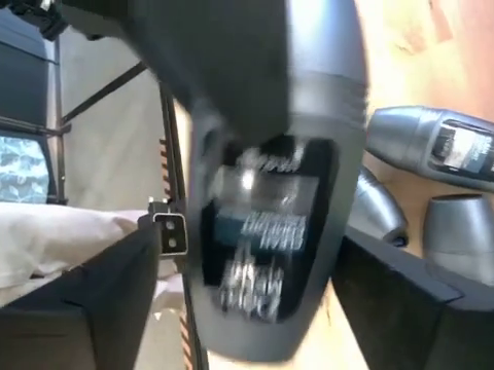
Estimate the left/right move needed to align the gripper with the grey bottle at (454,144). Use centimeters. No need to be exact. right 14
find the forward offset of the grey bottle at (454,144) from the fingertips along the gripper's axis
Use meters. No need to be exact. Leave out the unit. 0.11
